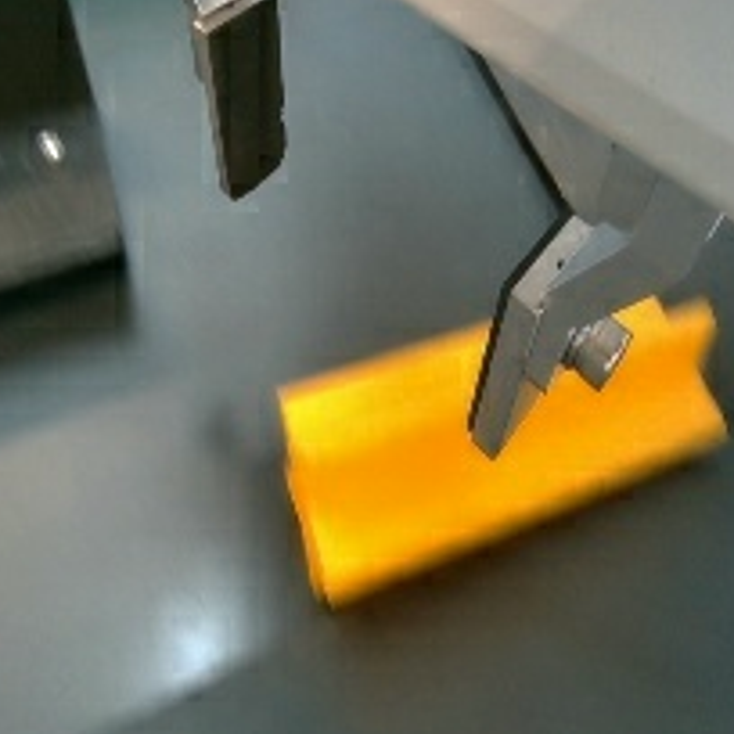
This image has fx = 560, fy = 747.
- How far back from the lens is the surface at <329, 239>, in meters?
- Maybe 0.263 m.
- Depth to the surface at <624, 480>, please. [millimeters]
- Looks like 209 mm.
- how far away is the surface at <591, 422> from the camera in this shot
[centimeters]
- About 19.4 cm from the camera.
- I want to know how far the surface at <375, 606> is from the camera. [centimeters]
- It's roughly 18.0 cm from the lens.
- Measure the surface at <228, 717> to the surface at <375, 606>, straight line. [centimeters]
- My estimate is 5.1 cm.
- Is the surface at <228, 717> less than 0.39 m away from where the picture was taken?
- Yes.
